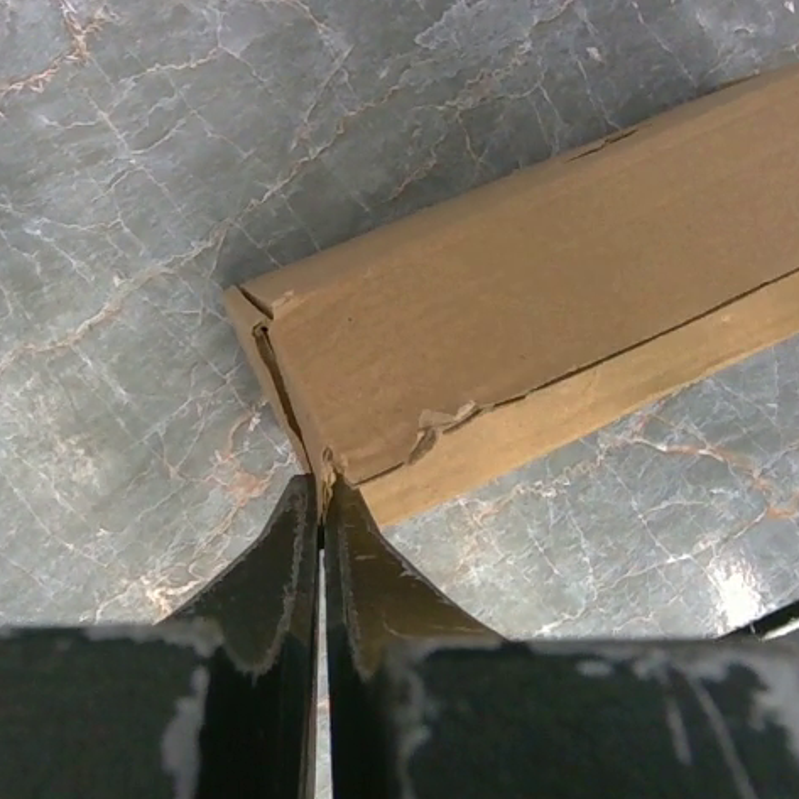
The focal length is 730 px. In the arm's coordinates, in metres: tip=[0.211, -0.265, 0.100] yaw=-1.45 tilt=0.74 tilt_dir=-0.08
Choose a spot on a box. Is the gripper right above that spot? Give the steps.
Box: pixel (472, 333)
Spot straight below the gripper: (275, 415)
Offset right in the picture: about 0.029 m
Offset up in the picture: about 0.033 m
Picture right, in the arm's axes = (cos(yaw), sin(yaw)) = (cos(-1.45), sin(-1.45)) = (0.121, -0.993)
Picture up, in the arm's axes = (-sin(yaw), cos(yaw)) = (0.993, 0.121)
Move = offset right * picture right + offset up * picture up = 0.029 * (0.121, -0.993) + 0.033 * (0.993, 0.121) = (0.036, -0.025) m
New position = tip + move = (0.211, -0.265) + (0.036, -0.025) = (0.247, -0.290) m
Length of the move = sqrt(0.036^2 + (-0.025)^2) = 0.044 m
Lined up (within 0.02 m)? 0.044 >= 0.02, so no
